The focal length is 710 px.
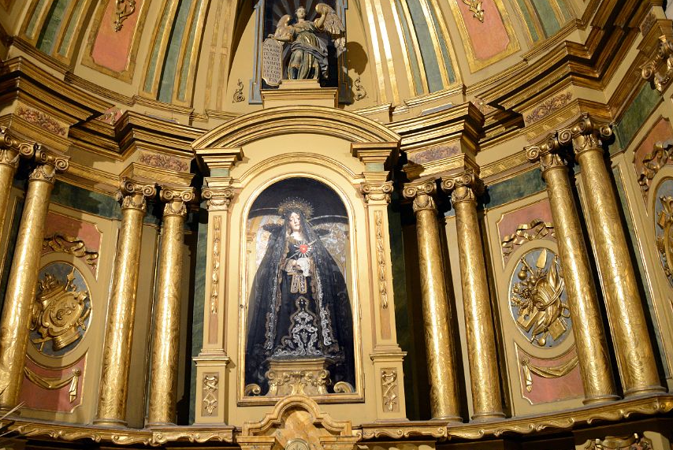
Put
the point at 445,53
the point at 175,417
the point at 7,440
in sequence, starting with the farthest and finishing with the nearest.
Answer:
the point at 445,53, the point at 175,417, the point at 7,440

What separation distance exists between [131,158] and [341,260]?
10.4 feet

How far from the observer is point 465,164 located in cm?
928

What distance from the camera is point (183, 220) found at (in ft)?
30.8

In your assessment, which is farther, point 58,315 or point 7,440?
point 58,315

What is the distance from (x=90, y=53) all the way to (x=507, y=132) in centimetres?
589

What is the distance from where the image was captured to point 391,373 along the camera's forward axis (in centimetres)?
812

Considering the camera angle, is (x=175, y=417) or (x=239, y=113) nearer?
(x=175, y=417)

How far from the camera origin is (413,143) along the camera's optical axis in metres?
9.71

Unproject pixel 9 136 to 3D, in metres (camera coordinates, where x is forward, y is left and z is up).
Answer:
(8.11, 3.78, 1.02)

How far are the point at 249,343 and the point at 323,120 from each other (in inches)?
120

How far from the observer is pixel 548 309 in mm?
8442

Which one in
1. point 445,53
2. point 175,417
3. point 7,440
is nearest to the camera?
point 7,440

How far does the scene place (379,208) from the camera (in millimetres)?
8976

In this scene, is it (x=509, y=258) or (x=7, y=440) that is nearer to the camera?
(x=7, y=440)

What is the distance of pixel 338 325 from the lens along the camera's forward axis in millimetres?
8541

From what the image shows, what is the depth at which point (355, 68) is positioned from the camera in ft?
36.5

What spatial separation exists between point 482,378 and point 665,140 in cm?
329

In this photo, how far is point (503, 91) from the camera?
9.30 m

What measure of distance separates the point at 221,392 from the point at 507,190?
444 centimetres

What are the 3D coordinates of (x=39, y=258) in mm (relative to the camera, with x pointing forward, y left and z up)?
(8193, 3453, -394)

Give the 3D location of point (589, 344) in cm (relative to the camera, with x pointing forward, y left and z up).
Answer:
(758, -268, -127)

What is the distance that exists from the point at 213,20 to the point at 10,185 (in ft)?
14.2
